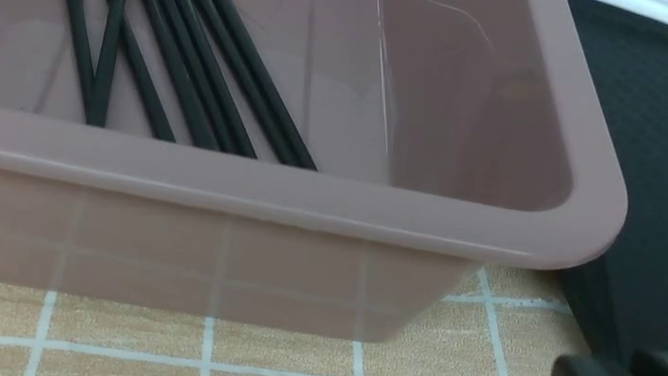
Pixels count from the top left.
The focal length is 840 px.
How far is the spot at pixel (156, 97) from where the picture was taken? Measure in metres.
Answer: 0.326 metres
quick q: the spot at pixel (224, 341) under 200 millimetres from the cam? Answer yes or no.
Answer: No
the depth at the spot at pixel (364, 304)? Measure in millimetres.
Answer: 245 millimetres
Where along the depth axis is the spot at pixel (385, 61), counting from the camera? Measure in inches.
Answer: 15.5 inches
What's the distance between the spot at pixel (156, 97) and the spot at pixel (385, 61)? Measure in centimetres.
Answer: 11.7 centimetres
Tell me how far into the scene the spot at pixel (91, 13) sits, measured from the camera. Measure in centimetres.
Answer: 35.6 centimetres
